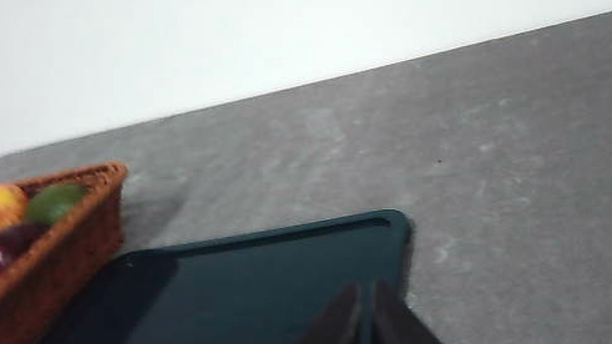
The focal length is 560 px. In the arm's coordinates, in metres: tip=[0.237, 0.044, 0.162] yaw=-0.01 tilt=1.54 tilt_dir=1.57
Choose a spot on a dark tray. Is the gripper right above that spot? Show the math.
Dark tray: at (205, 323)
Where the gripper would land: below the picture
Offset right in the picture ≈ -0.156 m
Offset up in the picture ≈ 0.199 m
Picture right, in the arm's axes = (cos(yaw), sin(yaw)) = (cos(-0.01), sin(-0.01)) = (1.000, -0.010)
Picture up, in the arm's axes = (-sin(yaw), cos(yaw)) = (0.010, 1.000)
Move = offset right × picture right + offset up × picture up = -0.156 × (1.000, -0.010) + 0.199 × (0.010, 1.000) = (-0.154, 0.201) m
Goal = tip + move = (0.237, 0.044) + (-0.154, 0.201) = (0.083, 0.245) m
Distance to move = √((-0.154)² + 0.201²) = 0.253 m
Lined up (within 0.02 m)? 0.253 ≥ 0.02, so no
